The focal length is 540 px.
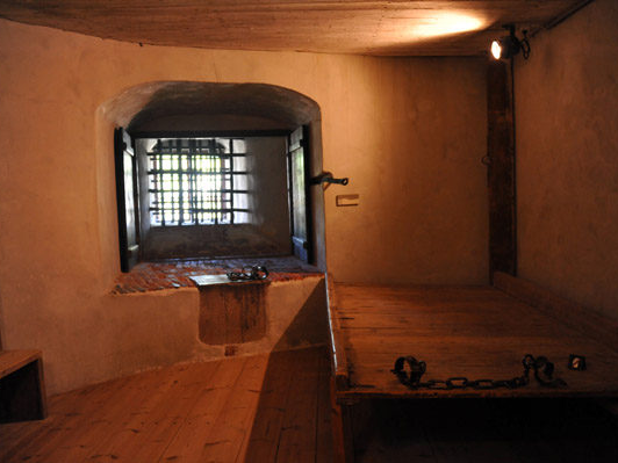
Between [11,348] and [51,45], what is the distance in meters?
2.25

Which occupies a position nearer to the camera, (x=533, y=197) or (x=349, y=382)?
(x=349, y=382)

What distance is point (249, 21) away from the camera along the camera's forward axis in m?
3.92

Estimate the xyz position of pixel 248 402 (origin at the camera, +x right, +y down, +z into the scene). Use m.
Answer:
(-0.44, 1.23, 3.88)

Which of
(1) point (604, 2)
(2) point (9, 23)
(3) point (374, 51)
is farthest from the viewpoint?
(3) point (374, 51)

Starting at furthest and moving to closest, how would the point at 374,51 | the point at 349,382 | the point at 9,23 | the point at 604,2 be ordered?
1. the point at 374,51
2. the point at 9,23
3. the point at 604,2
4. the point at 349,382

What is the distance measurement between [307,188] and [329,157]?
65 cm

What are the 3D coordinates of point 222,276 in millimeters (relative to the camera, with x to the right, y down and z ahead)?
(-803, 421, 5021)

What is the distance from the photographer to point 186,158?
28.5ft

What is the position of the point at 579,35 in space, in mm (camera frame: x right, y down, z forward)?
(1779, -1293, 3503)

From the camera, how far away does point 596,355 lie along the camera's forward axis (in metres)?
2.86

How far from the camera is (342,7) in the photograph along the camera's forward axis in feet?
11.9

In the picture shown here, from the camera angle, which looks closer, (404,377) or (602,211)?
(404,377)

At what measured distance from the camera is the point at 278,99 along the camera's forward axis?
534 cm

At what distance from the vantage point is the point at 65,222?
4.17m

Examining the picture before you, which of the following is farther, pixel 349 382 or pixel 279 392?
pixel 279 392

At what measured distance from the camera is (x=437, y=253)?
202 inches

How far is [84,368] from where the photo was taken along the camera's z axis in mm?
4282

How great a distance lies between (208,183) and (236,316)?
429cm

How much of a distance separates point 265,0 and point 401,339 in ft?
7.62

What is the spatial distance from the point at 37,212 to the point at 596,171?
3.90 meters

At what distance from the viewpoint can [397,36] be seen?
435 centimetres

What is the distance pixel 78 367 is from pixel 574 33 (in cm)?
436
